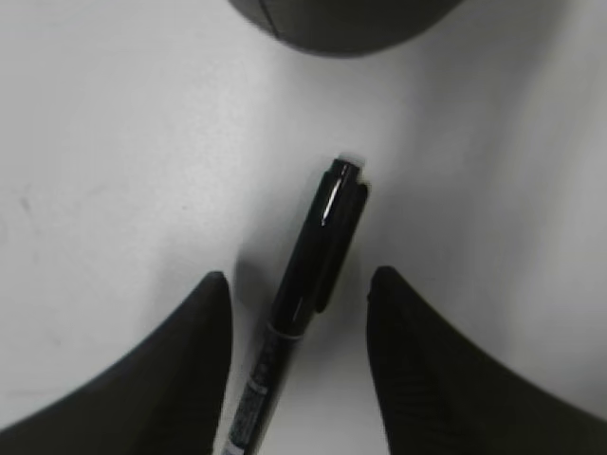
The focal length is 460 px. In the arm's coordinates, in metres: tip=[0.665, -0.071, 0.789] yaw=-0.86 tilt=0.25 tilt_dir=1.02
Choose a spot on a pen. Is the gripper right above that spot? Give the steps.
Pen: pixel (302, 284)
Where the gripper would land: (301, 301)
Gap right in the image ~ 0.000 m
Gap up in the image ~ 0.005 m
Image right, in the arm's axes = (cos(yaw), sin(yaw)) = (cos(-0.86), sin(-0.86)) = (0.652, -0.758)
Image up, in the arm's axes = (-sin(yaw), cos(yaw)) = (0.758, 0.652)
Move = gap right * image right + gap up * image up = 0.000 * (0.652, -0.758) + 0.005 * (0.758, 0.652) = (0.004, 0.003) m
New position = tip + move = (0.665, -0.071) + (0.004, 0.003) = (0.669, -0.068) m
Distance to move = sqrt(0.004**2 + 0.003**2) = 0.005 m
Lined up (within 0.02 m)? 0.005 < 0.02, so yes
